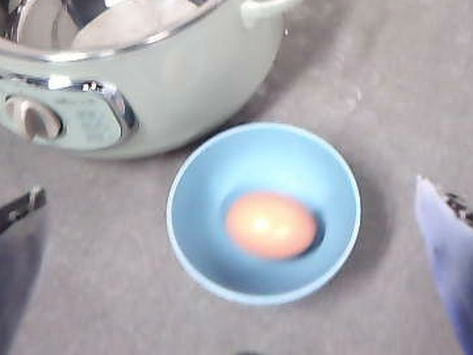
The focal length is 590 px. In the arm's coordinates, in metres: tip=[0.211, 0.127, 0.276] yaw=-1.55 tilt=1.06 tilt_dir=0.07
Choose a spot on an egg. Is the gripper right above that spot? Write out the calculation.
Egg: pixel (271, 224)
Spot straight below the gripper: below the image
Gap right in the image ~ 0.005 m
Gap up in the image ~ 0.110 m
Image right, in the arm's axes = (cos(yaw), sin(yaw)) = (cos(-1.55), sin(-1.55)) = (0.021, -1.000)
Image up, in the arm's axes = (-sin(yaw), cos(yaw)) = (1.000, 0.021)
Move = gap right * image right + gap up * image up = 0.005 * (0.021, -1.000) + 0.110 * (1.000, 0.021) = (0.110, -0.003) m
Goal = tip + move = (0.211, 0.127) + (0.110, -0.003) = (0.321, 0.124) m
Distance to move = sqrt(0.110**2 + (-0.003)**2) = 0.110 m
Lined up (within 0.02 m)? 0.110 >= 0.02, so no
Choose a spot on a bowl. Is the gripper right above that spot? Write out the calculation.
Bowl: pixel (256, 157)
Spot straight below the gripper: below the image
Gap right in the image ~ -0.004 m
Gap up in the image ~ 0.161 m
Image right, in the arm's axes = (cos(yaw), sin(yaw)) = (cos(-1.55), sin(-1.55)) = (0.021, -1.000)
Image up, in the arm's axes = (-sin(yaw), cos(yaw)) = (1.000, 0.021)
Move = gap right * image right + gap up * image up = -0.004 * (0.021, -1.000) + 0.161 * (1.000, 0.021) = (0.161, 0.007) m
Goal = tip + move = (0.211, 0.127) + (0.161, 0.007) = (0.372, 0.134) m
Distance to move = sqrt(0.161**2 + 0.007**2) = 0.161 m
Lined up (within 0.02 m)? 0.161 >= 0.02, so no
